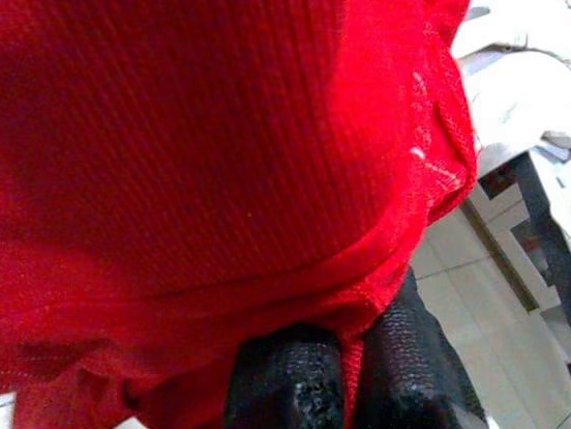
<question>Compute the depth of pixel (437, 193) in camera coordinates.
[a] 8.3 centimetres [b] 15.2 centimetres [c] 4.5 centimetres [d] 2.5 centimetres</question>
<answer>a</answer>
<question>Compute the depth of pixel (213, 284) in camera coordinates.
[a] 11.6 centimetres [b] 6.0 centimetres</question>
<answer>b</answer>
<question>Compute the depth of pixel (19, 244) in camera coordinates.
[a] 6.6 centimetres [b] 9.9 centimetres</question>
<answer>a</answer>
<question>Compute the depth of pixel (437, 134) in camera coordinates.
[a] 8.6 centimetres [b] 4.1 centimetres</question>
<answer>a</answer>
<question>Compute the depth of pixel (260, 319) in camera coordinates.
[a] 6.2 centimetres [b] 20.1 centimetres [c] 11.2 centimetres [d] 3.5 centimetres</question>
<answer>a</answer>
